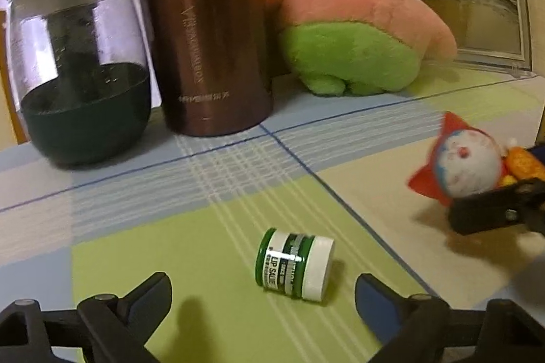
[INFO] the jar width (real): 0.034 m
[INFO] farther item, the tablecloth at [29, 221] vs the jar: the tablecloth
